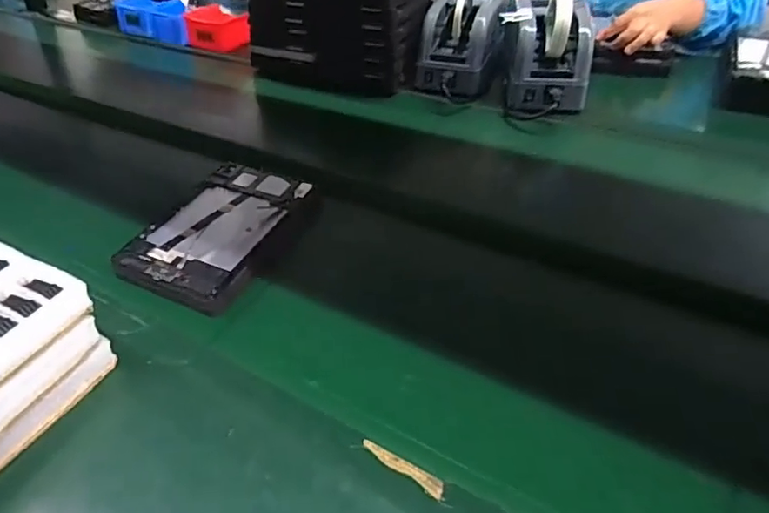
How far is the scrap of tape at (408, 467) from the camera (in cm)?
43.7
